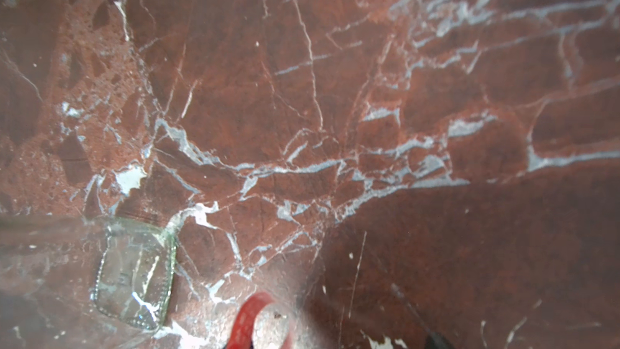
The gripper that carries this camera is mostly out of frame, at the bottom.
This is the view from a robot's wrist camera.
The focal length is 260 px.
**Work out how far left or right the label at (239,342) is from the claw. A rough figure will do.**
3 cm left

